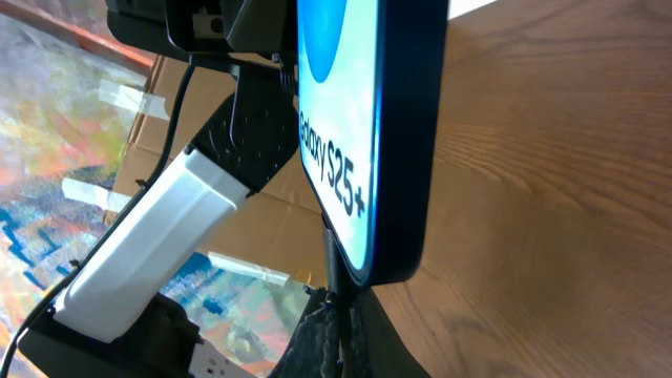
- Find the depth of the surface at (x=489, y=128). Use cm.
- about 57.2cm
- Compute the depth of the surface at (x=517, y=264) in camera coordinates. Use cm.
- about 42.9cm
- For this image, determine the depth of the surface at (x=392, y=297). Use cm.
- about 64.9cm
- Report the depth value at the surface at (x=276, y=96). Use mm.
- about 216mm
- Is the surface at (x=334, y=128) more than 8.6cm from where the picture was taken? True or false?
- false
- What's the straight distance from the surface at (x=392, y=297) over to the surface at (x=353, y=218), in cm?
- about 63.9cm
